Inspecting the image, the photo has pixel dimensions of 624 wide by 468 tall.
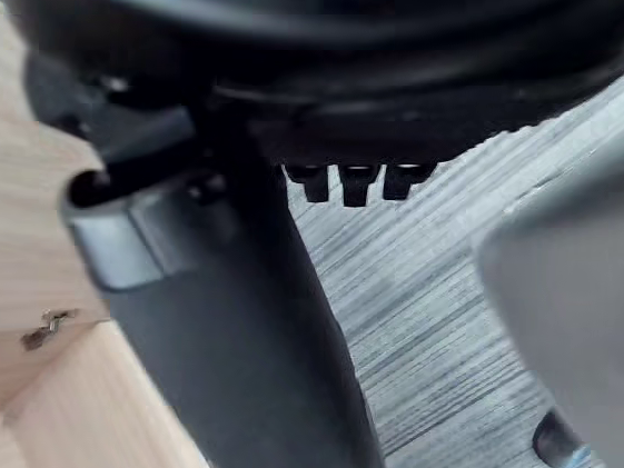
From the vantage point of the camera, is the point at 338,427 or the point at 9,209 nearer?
the point at 338,427

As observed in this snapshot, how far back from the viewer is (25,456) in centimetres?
71.6

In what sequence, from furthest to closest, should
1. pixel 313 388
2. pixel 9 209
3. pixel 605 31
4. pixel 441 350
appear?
pixel 441 350
pixel 9 209
pixel 313 388
pixel 605 31

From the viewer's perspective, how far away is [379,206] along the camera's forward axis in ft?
1.946

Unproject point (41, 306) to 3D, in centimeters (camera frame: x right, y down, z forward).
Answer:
(-43.7, 11.8, 56.3)

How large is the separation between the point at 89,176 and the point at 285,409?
0.176 feet

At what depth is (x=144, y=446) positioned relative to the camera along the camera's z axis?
0.629 meters

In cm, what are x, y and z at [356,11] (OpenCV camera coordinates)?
(0.5, -2.6, 4.1)

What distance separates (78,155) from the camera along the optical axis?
1.437 ft

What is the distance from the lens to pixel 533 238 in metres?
0.153

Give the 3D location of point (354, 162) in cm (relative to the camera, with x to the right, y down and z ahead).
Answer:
(0.9, -1.6, 7.4)

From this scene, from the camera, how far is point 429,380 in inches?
21.04

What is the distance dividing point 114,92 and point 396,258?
21.91 inches

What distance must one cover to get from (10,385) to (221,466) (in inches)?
34.32

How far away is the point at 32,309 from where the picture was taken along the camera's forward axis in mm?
555

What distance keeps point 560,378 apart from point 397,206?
17.81 inches

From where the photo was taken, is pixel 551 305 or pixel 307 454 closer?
pixel 307 454

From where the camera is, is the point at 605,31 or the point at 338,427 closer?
the point at 605,31

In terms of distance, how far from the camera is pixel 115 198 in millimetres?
52

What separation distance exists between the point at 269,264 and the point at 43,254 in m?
0.579

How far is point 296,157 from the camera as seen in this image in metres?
0.067

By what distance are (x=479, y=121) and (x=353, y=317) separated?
56.1cm

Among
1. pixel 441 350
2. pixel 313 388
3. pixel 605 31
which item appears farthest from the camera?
pixel 441 350
